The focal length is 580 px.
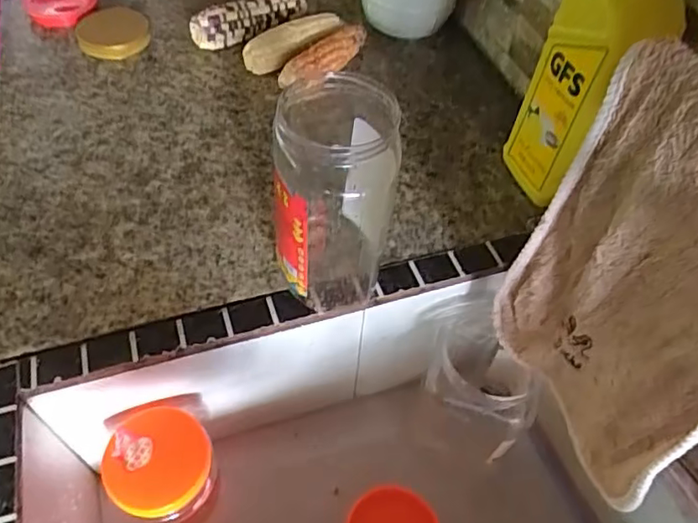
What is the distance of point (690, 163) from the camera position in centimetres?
30.6

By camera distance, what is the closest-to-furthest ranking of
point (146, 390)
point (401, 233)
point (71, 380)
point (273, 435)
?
1. point (71, 380)
2. point (146, 390)
3. point (401, 233)
4. point (273, 435)

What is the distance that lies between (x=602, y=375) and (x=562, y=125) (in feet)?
0.740

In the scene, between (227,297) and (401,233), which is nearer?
(227,297)

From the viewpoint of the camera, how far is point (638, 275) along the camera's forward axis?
0.362 meters

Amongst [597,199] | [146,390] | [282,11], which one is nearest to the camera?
[597,199]

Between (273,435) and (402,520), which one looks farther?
(273,435)

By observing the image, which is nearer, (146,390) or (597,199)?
(597,199)

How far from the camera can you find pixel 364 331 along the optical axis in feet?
1.815

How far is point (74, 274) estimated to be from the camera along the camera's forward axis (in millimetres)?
506

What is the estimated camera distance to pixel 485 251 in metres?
0.553

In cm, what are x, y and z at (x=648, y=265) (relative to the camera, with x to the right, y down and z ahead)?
(17.5, 0.2, 35.2)

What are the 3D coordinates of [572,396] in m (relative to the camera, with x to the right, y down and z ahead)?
(0.170, 0.103, 0.455)

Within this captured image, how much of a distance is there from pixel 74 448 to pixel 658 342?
0.490m

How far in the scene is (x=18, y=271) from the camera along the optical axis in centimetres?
50.2

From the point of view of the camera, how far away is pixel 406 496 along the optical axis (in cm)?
58.5

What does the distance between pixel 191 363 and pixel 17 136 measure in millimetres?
333

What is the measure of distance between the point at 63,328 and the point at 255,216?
19.8cm

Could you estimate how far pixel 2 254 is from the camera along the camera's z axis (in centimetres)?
51.3

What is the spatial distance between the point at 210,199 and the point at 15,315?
20.3cm

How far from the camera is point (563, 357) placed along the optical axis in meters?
0.449

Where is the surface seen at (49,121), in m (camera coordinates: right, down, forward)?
(-0.328, -0.153, 0.617)

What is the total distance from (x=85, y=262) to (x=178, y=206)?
10.4 cm
